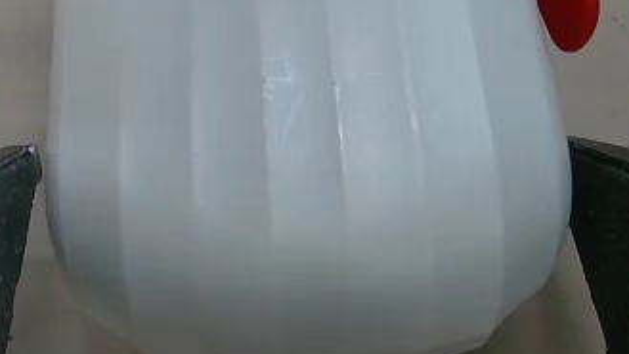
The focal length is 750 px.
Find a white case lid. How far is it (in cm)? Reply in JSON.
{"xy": [299, 100], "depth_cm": 8.0}
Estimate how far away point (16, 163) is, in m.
0.094
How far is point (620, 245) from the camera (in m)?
0.085
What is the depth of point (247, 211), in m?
0.076
